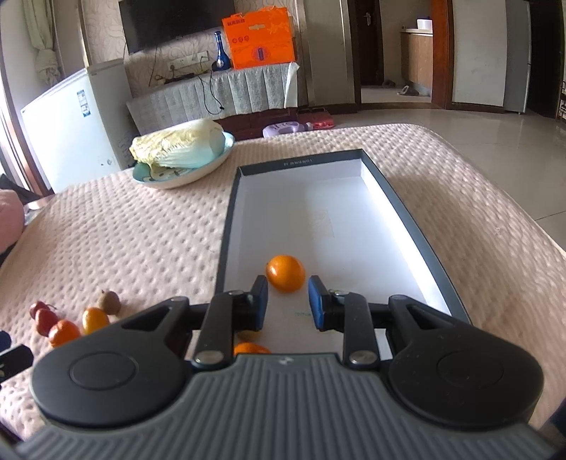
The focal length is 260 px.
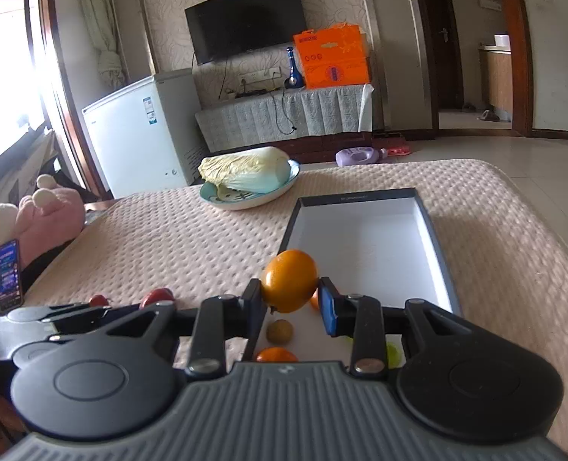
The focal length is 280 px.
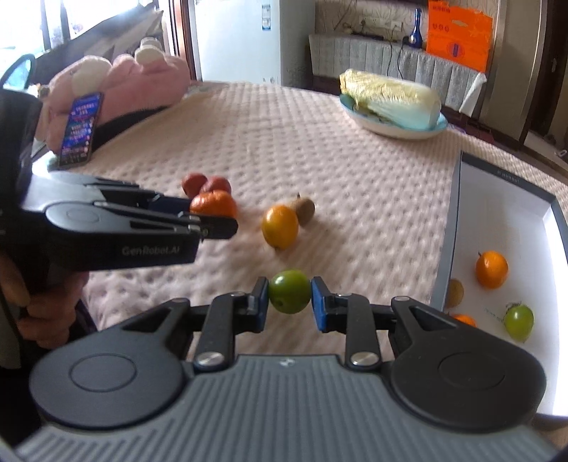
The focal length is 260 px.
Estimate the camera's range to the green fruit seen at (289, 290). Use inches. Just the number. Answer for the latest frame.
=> 5.1
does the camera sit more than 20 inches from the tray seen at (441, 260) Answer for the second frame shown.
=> nope
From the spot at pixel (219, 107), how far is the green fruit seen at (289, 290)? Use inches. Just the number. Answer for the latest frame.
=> 18.7
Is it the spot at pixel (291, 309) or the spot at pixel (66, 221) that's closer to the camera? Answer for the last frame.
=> spot at pixel (66, 221)
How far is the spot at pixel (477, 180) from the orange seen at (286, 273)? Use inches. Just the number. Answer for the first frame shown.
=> 12.8
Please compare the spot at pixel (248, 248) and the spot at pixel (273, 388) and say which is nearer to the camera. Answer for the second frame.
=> spot at pixel (273, 388)
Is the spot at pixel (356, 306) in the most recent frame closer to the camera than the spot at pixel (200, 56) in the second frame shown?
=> yep
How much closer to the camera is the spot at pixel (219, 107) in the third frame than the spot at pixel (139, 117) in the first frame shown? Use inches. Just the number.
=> 43.6
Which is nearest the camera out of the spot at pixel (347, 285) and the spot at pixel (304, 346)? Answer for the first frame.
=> spot at pixel (304, 346)
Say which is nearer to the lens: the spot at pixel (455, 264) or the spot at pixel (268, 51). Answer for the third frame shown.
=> spot at pixel (455, 264)
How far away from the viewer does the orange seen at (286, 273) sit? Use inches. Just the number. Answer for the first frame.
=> 8.2
